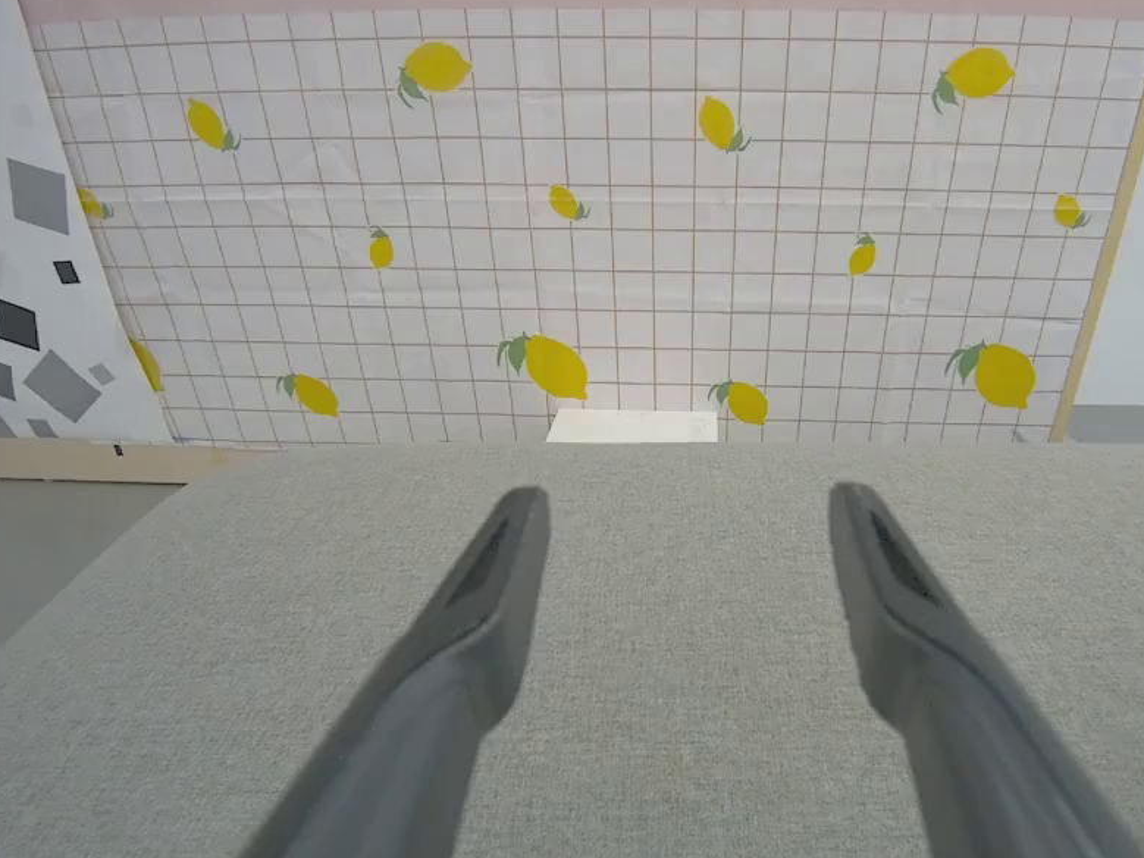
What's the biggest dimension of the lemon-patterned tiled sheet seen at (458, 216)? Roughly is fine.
I'd say 1222 millimeters.
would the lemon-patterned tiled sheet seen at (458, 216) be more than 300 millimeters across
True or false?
True.
